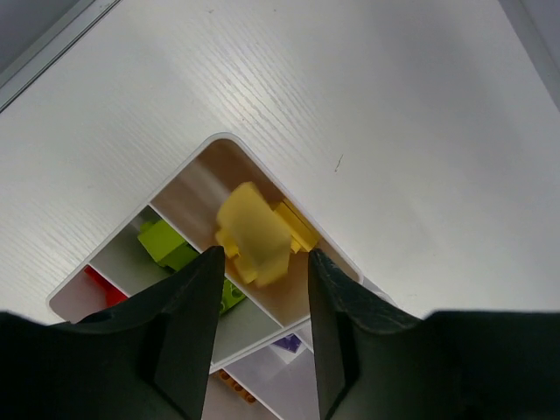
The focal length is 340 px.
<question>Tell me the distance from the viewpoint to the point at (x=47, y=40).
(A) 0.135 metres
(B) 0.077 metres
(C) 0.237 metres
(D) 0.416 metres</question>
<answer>(C)</answer>
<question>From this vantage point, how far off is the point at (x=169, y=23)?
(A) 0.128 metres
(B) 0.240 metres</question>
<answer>(B)</answer>
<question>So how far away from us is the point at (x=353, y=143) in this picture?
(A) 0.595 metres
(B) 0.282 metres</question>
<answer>(B)</answer>
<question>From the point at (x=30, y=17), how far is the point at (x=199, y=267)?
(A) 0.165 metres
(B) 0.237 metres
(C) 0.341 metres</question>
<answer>(B)</answer>
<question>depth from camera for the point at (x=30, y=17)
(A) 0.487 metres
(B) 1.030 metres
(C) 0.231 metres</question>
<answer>(C)</answer>
